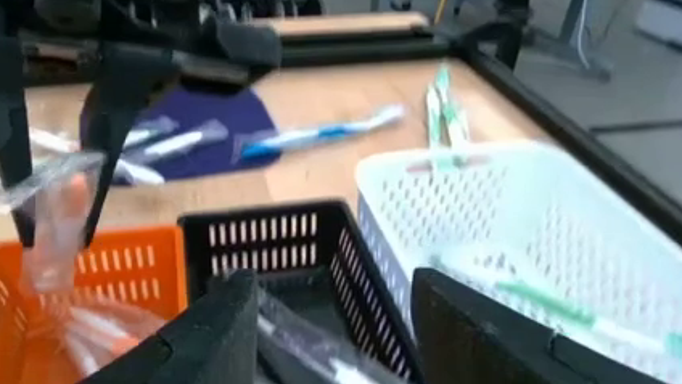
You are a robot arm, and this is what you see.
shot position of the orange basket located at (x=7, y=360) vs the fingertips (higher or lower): lower
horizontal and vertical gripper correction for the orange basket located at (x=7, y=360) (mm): left by 164; down by 130
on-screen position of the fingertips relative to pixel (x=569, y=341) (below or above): above
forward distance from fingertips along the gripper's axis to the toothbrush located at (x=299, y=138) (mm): 393
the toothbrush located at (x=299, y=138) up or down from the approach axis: down
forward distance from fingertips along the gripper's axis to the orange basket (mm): 141
